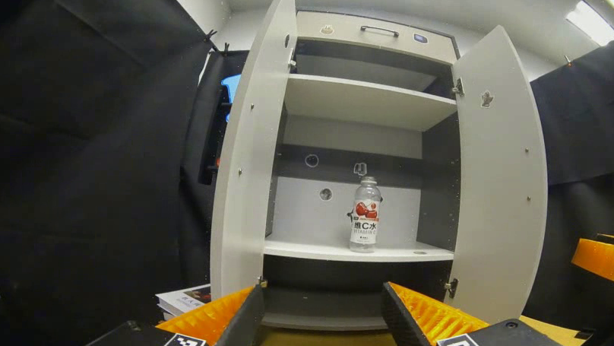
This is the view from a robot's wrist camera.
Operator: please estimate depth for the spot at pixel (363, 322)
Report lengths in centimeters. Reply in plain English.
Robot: I'd estimate 48.7 cm.
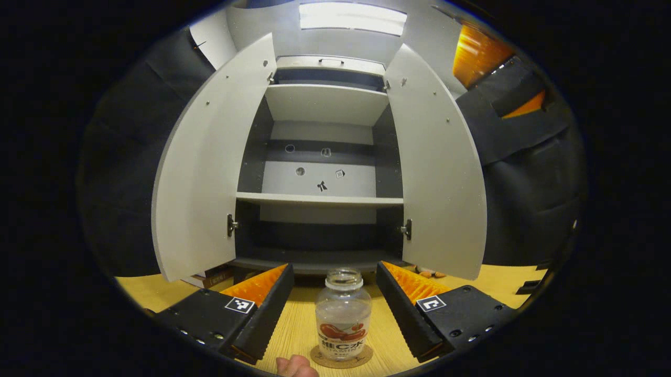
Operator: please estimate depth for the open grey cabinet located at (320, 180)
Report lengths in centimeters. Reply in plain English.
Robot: I'd estimate 69.4 cm.
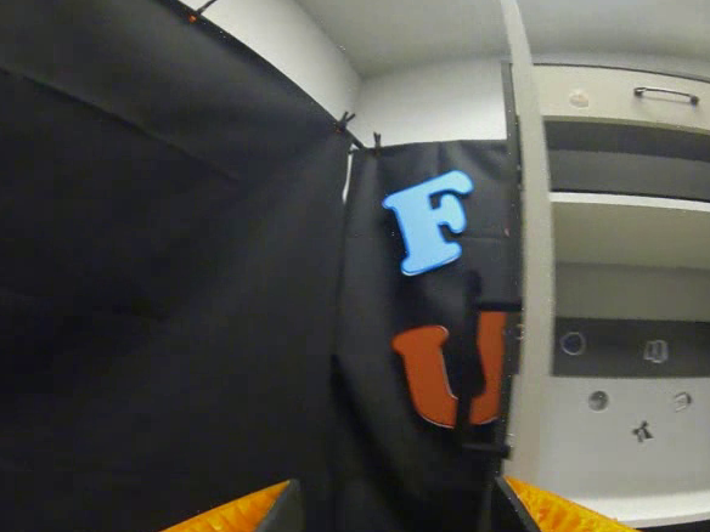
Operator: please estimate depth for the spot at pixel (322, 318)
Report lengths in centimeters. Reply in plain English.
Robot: I'd estimate 101.9 cm.
